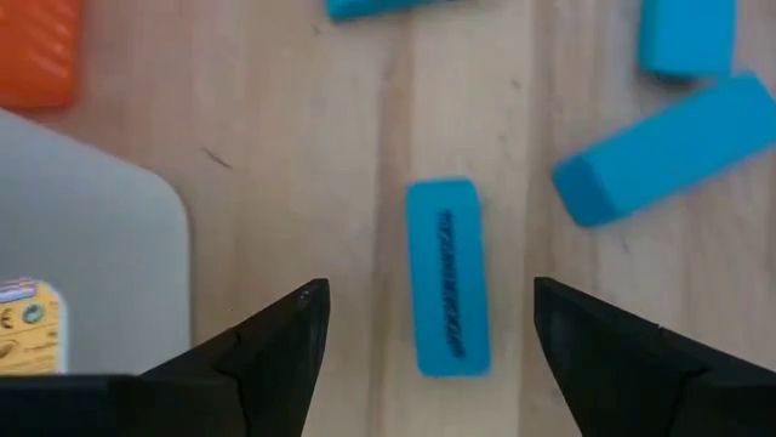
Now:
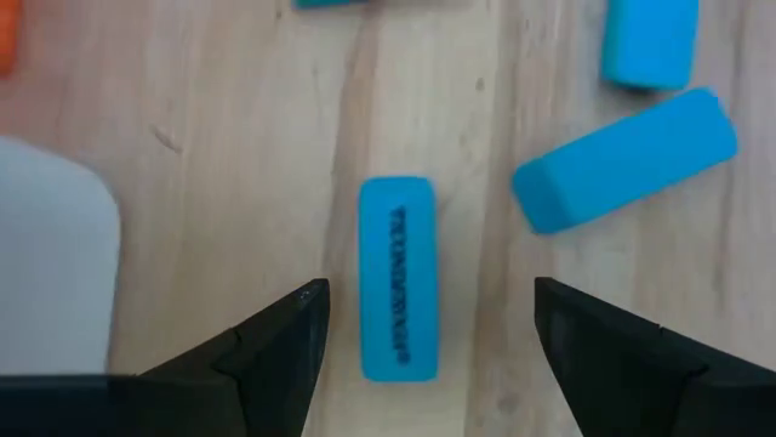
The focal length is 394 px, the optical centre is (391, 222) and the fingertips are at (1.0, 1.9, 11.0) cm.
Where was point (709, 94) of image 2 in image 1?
[753, 79]
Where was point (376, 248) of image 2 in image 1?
[425, 248]
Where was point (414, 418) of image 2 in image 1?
[469, 412]
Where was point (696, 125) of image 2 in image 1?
[740, 112]
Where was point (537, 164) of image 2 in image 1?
[577, 159]
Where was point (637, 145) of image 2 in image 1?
[679, 135]
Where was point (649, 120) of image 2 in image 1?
[690, 110]
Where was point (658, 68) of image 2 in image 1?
[698, 56]
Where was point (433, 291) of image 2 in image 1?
[483, 289]
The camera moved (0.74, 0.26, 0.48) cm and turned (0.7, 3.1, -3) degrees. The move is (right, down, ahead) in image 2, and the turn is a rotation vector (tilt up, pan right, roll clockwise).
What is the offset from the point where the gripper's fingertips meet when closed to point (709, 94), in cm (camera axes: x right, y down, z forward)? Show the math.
Match in image 1: (753, 79)
Lens distortion: small
Corrected for the turn = (753, 79) rotated by (-0.7, -3.1, 3) degrees = (721, 109)
Shift in y = 109 - 94 = 15 px
Pixels from centre = 109 - 222 = -113 px
Depth = (focal length · move down - pixels from centre · move ahead) / shift = (394 · 0.26 - (-113) · 0.48) / 15 = (102.44 - (-54.24)) / 15 = 156.68 / 15 = 10.4 cm
Right of the camera = (x - centre x) · depth / focal length = (709 - 391) · 10.4 / 394 = 8.4 cm
Down from the camera = (y - centre y) · depth / focal length = (94 - 222) · 10.4 / 394 = -3.4 cm
Offset = (right, down, depth) - fingertips = (8.4, -3.4, 10.4) - (1.0, 1.9, 11.0) = (7.4, -5.3, -0.6) cm
Would closing now pinch that exact spot? no
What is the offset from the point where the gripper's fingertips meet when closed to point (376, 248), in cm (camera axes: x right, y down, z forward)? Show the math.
Match in image 1: (425, 248)
Lens distortion: small
Corrected for the turn = (425, 248) rotated by (-0.7, -3.1, 3) degrees = (402, 254)
Shift in x = 402 - 376 = 26 px
Pixels from centre = 402 - 391 = 11 px
Depth = (focal length · move right - pixels from centre · move ahead) / shift = (394 · 0.74 - 11 · 0.48) / 26 = (291.56 - 5.28) / 26 = 286.28 / 26 = 11.0 cm
Right of the camera = (x - centre x) · depth / focal length = (376 - 391) · 11.0 / 394 = -0.4 cm
Down from the camera = (y - centre y) · depth / focal length = (248 - 222) · 11.0 / 394 = 0.7 cm
Offset = (right, down, depth) - fingertips = (-0.4, 0.7, 11.0) - (1.0, 1.9, 11.0) = (-1.4, -1.2, 0.0) cm
Would closing now pinch that exact spot? maybe
